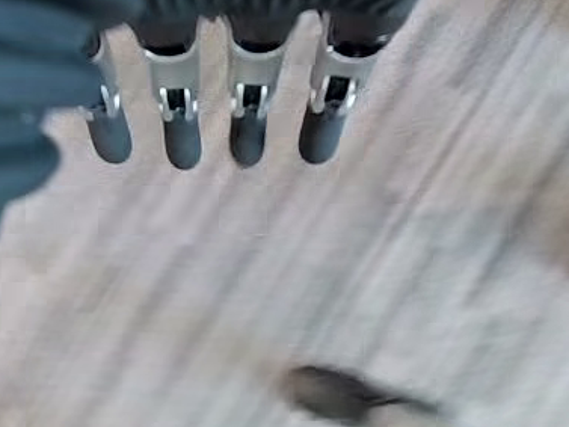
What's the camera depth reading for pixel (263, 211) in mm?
About 616 mm from the camera.
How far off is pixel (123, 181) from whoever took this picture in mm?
618 mm, roughly.
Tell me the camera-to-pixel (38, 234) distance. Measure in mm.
Maybe 612 mm.
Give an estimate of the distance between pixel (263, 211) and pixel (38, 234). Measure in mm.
313 mm or so.
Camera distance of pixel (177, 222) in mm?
Roughly 611 mm.
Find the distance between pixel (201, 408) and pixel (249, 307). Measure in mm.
Around 142 mm, point to point.
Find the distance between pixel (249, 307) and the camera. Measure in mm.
597 mm from the camera.
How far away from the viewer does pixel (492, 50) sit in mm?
Looks like 650 mm.
